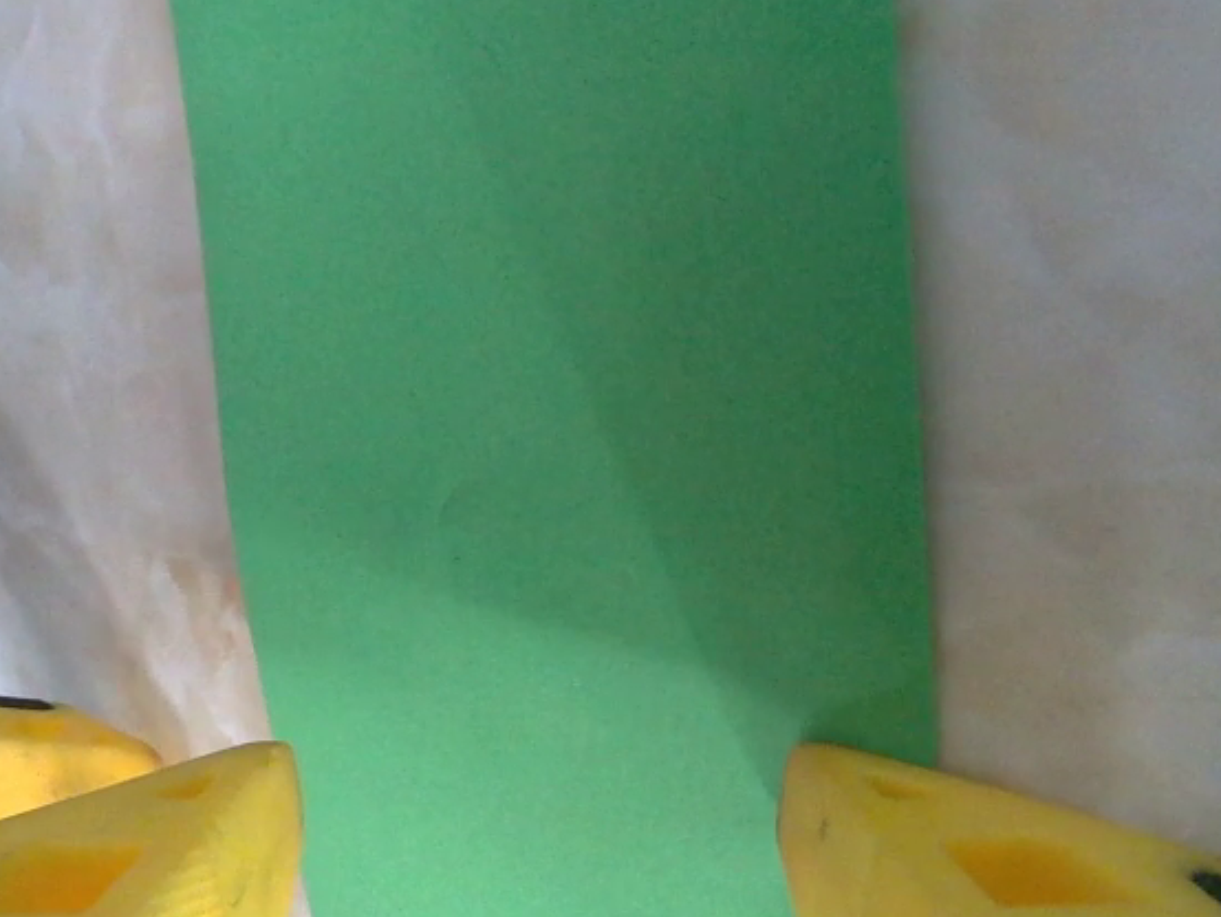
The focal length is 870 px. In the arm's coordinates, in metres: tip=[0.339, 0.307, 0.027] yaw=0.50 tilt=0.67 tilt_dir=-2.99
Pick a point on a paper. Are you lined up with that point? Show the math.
Paper: at (563, 428)
Spot straight below the gripper: (615, 729)
Error right in the image ≈ -0.008 m
Error up in the image ≈ 0.036 m
Image right, in the arm's axes = (cos(yaw), sin(yaw)) = (cos(0.50), sin(0.50)) = (0.878, 0.479)
Image up, in the arm's axes = (-sin(yaw), cos(yaw)) = (-0.479, 0.878)
Move = error right · image right + error up · image up = -0.008 · (0.878, 0.479) + 0.036 · (-0.479, 0.878) = (-0.024, 0.028) m
New position = tip + move = (0.339, 0.307) + (-0.024, 0.028) = (0.315, 0.335) m
Length of the move = √((-0.024)² + 0.028²) = 0.037 m
Lined up (within 0.02 m)? 0.037 ≥ 0.02, so no
